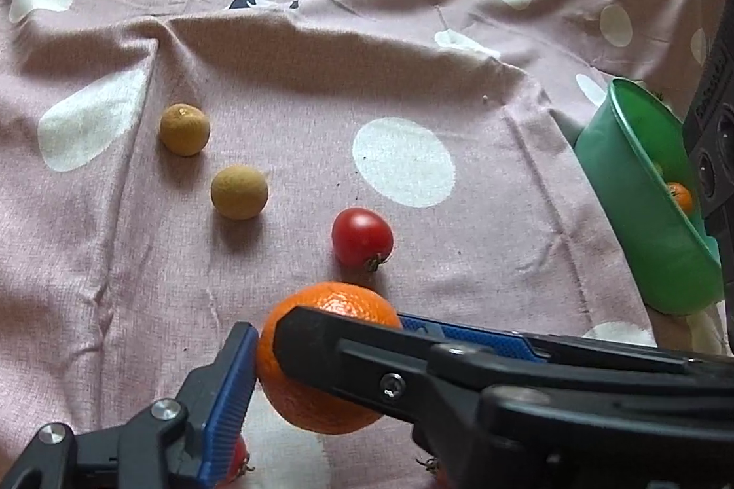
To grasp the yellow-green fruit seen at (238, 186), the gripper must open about three centimetres.
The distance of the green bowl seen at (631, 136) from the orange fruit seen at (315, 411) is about twenty-three centimetres.
